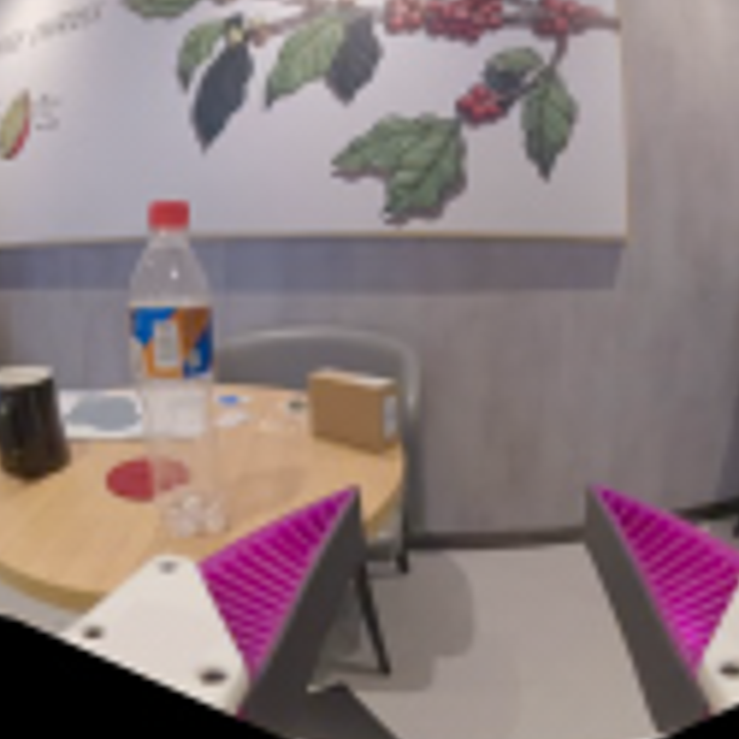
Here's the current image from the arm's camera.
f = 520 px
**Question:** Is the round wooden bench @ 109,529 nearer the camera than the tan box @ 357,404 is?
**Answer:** Yep.

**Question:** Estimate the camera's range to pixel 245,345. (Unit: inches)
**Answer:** 55.2

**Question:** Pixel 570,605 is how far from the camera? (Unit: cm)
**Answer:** 134.3

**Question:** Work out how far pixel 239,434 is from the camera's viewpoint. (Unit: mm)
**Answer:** 601

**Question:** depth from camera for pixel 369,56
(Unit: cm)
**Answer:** 129.5

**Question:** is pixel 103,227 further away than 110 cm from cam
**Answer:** Yep.

